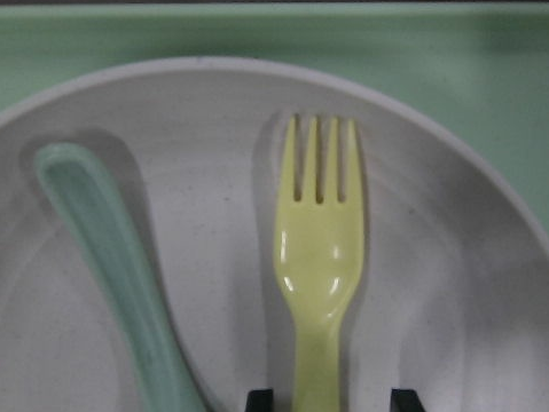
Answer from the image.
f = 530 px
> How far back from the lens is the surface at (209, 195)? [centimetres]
15 cm
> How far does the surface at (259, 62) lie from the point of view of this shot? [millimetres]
126 mm
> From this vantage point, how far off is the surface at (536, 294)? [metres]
0.14 m
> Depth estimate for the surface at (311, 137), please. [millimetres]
142 mm
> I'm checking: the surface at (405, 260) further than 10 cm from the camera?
Yes
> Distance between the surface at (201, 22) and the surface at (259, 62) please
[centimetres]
3 cm
